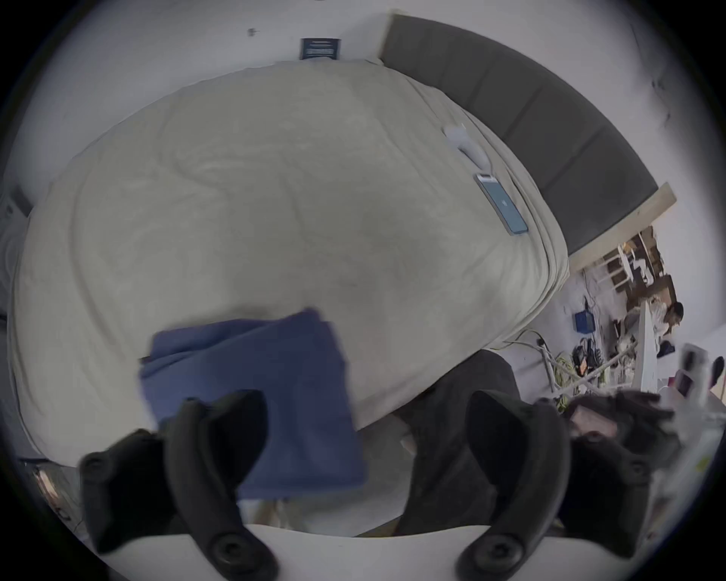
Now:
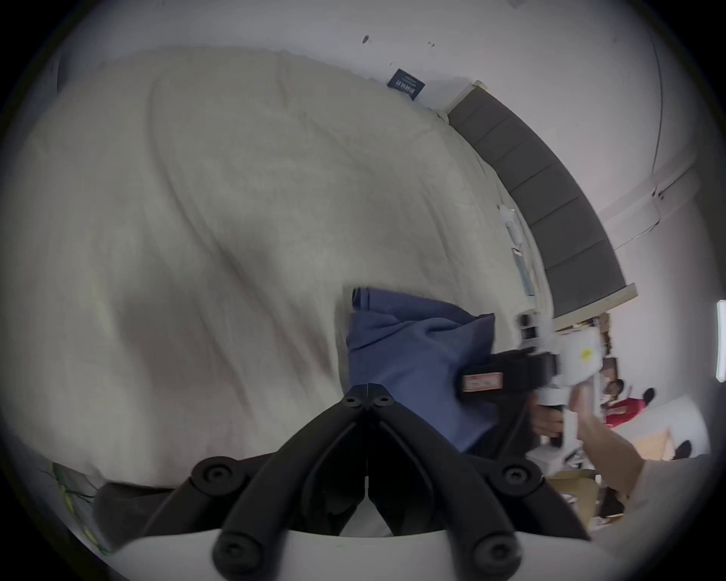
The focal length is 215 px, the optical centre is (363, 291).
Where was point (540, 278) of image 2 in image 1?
[531, 200]
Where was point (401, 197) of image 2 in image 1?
[247, 202]
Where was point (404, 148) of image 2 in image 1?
[273, 134]
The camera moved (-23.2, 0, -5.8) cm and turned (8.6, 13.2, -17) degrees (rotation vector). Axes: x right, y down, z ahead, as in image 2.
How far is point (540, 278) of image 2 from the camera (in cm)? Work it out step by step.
In image 1: (531, 200)
Lens distortion: too large to triangulate
Estimated depth ≈ 53.9 cm
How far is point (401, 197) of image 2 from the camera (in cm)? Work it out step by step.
In image 1: (247, 202)
Lens distortion: too large to triangulate
Estimated depth ≈ 29.1 cm
